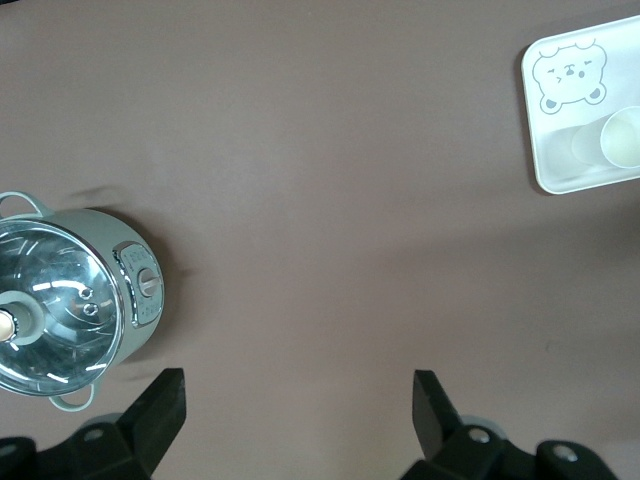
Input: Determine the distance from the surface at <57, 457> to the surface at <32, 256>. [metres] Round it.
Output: 0.57 m
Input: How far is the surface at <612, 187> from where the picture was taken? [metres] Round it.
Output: 0.58 m
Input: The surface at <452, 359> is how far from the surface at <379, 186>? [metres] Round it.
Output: 0.30 m
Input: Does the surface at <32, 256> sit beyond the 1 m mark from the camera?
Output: nope
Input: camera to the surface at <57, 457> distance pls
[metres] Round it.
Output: 0.10 m
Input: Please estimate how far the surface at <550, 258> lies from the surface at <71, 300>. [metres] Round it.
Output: 0.72 m
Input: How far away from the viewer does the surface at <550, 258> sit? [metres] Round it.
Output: 0.60 m
